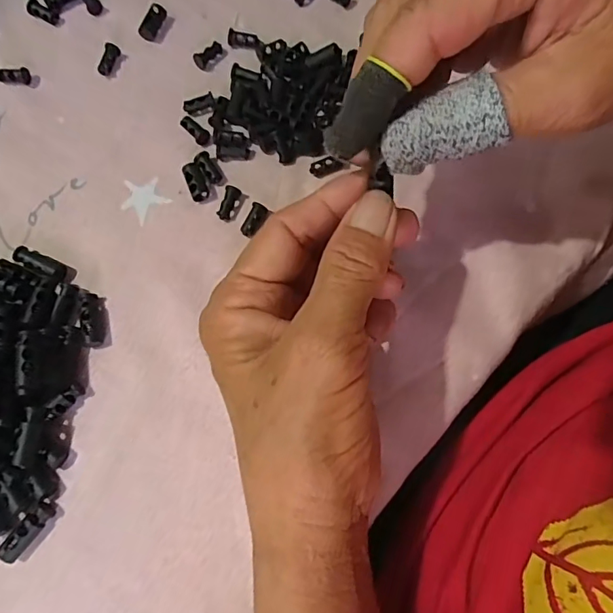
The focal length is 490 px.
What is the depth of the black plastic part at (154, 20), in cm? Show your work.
Endpoints: (161, 5), (144, 39)
Physical span ≈ 2.1 cm
Apparent span = √((161 - 144)² + (39 - 5)²) = 38 px
Depth = focal length × physical span / apparent span = 490 × 2.1 / 38 = 27.1 cm
